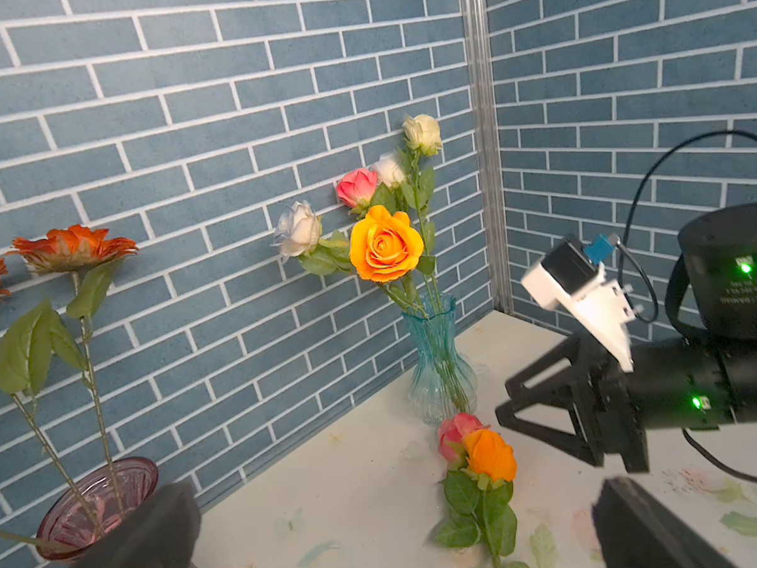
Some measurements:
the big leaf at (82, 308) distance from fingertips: 445 mm
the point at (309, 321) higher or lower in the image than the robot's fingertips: higher
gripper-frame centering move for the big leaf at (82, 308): 307 mm left; 152 mm down
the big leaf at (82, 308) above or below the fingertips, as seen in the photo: above
